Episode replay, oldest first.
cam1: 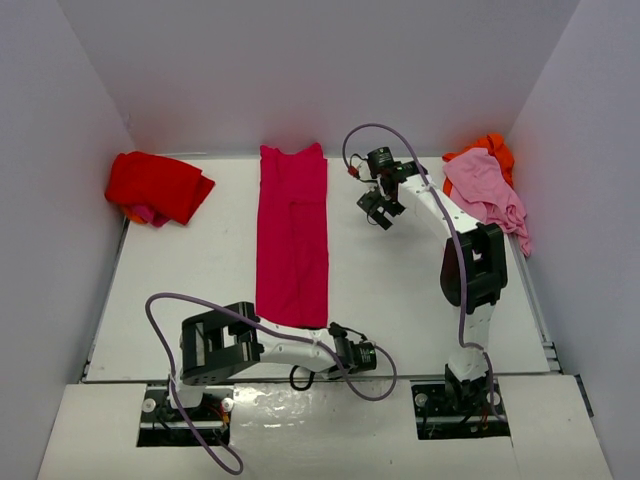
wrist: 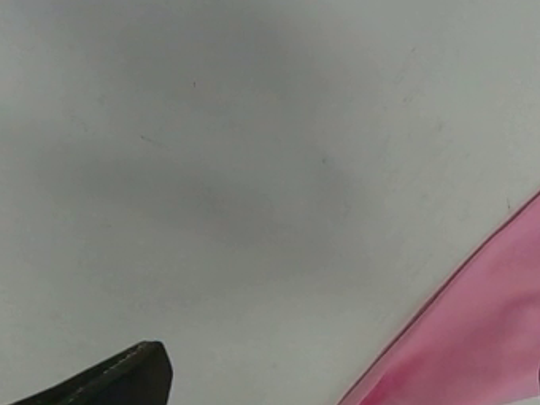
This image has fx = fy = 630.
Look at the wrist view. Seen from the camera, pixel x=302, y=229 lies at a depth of 0.257 m.
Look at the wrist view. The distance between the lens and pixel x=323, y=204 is 0.256 m.
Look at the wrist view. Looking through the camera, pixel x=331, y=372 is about 0.297 m away.
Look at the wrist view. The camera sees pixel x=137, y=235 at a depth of 0.231 m.
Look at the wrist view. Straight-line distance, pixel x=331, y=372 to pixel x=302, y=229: 0.083 m.
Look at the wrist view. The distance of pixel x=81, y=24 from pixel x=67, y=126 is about 0.031 m.
